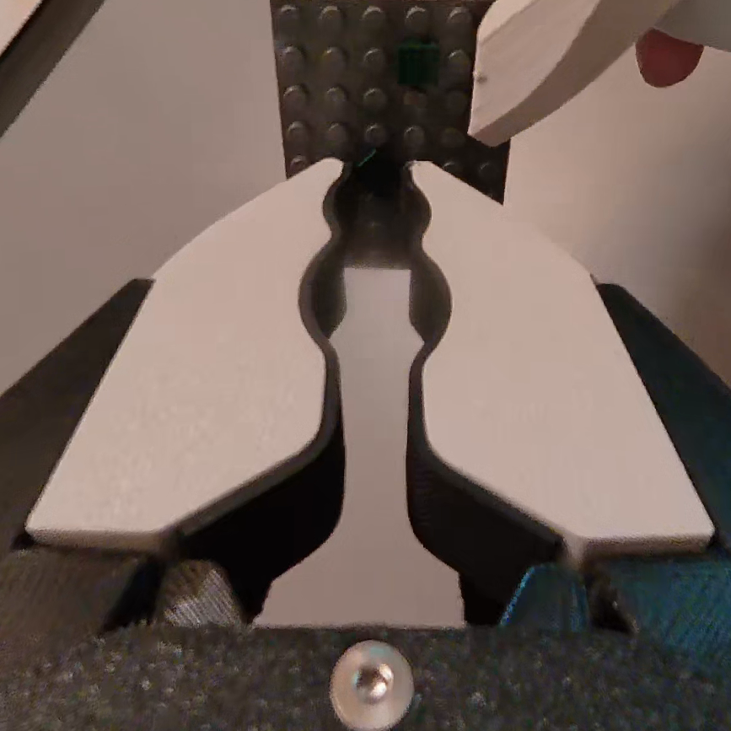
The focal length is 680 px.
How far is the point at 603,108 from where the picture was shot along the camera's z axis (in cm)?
21.0

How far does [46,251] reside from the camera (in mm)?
305

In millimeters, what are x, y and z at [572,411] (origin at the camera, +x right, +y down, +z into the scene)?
(23, 4, 78)

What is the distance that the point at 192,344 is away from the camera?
0.085 m

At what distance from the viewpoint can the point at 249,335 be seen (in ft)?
0.284

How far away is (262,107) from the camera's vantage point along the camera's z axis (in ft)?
0.892

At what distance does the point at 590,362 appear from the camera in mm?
83

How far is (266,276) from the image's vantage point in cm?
9.5

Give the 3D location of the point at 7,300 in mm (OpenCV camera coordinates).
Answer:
(-160, -33, 307)

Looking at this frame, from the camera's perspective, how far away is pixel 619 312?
9.0 centimetres

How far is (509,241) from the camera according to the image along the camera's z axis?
101 mm

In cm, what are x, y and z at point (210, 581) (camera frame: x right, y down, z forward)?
(-1.3, 1.7, 6.4)
